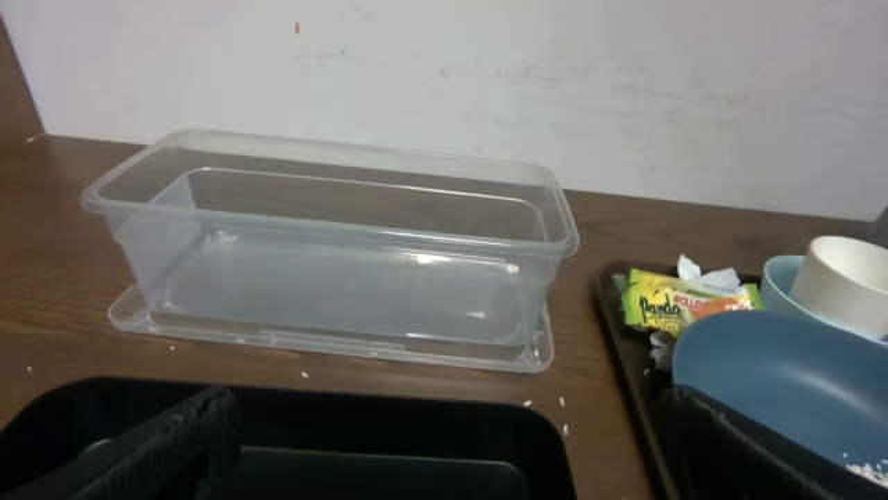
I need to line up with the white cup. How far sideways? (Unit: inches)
right: 11.2 in
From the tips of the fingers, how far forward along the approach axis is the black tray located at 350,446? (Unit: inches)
4.3 in
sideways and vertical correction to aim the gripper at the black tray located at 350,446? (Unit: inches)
left: 2.1 in and down: 5.5 in
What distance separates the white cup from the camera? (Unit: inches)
12.7 in
